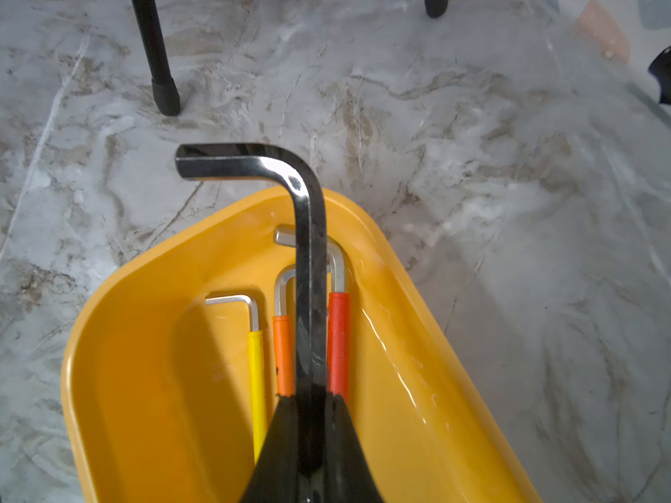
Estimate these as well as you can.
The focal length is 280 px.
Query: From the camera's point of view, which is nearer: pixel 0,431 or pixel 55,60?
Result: Pixel 0,431.
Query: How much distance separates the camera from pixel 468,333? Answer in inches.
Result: 7.6 in.
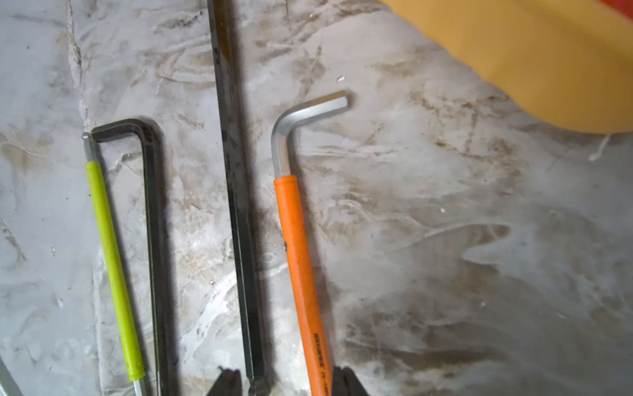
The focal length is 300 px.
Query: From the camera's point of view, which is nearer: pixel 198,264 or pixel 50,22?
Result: Pixel 198,264.
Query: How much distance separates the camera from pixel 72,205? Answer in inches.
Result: 6.9 in.
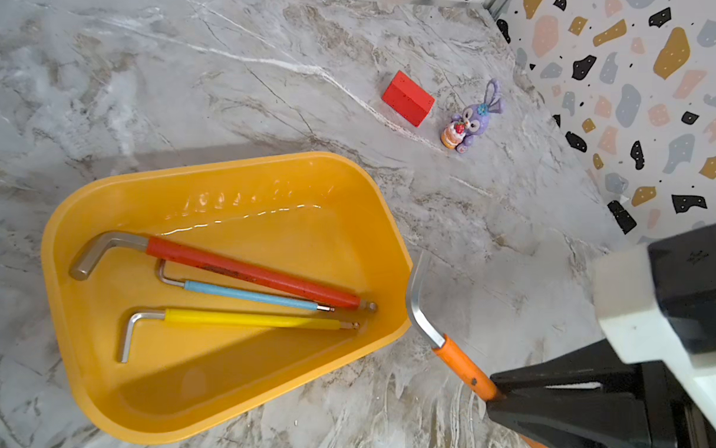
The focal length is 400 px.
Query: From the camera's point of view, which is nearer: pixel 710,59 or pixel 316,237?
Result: Pixel 316,237.
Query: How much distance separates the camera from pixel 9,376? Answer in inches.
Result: 9.7 in.
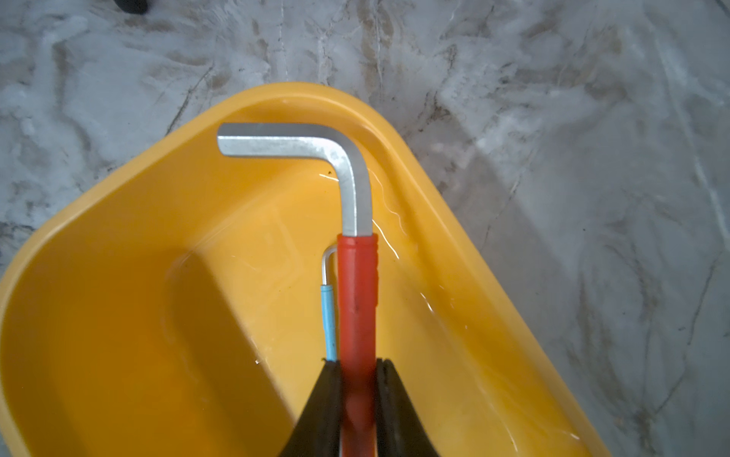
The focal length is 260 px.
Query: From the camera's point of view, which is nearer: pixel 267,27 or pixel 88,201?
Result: Pixel 88,201.
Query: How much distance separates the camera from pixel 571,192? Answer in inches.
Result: 6.2 in.
